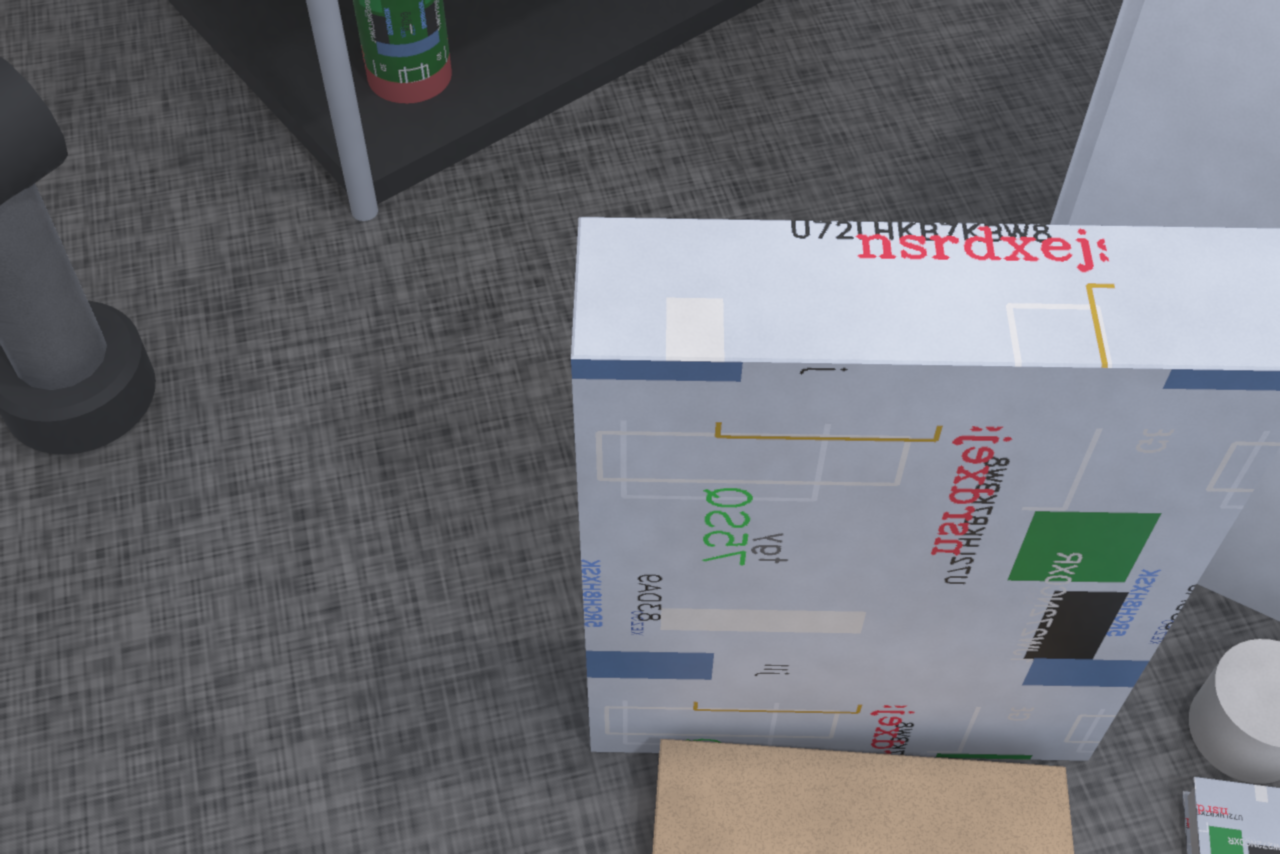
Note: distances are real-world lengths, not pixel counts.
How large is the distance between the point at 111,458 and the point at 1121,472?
19.00 inches

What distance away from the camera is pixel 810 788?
60.4 centimetres

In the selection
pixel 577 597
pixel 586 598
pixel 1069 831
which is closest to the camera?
pixel 586 598

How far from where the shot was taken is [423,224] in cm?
82.0

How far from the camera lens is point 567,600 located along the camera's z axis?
685mm

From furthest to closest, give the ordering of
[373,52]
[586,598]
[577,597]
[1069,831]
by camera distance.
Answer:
1. [373,52]
2. [577,597]
3. [1069,831]
4. [586,598]

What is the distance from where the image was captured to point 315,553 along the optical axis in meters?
0.70

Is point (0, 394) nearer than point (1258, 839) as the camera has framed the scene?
No

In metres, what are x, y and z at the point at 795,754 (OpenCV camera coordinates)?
(0.063, 0.133, 0.612)

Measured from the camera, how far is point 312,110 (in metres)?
0.85

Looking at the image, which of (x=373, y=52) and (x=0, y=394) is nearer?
(x=0, y=394)

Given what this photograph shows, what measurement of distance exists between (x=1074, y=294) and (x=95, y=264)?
555 millimetres

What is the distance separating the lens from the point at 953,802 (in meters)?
0.60

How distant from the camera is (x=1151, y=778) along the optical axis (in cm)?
63.7

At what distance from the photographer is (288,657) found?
0.67 meters

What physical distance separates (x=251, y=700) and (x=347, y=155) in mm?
289

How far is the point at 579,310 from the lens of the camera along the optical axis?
432 mm

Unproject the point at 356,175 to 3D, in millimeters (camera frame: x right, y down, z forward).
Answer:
(-149, -132, 794)

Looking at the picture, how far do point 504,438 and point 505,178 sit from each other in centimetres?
17.7

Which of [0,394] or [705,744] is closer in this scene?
[705,744]

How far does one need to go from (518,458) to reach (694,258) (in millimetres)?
303

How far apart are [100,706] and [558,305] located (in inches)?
11.70

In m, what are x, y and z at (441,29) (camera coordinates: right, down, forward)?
(-0.109, -0.218, 0.829)
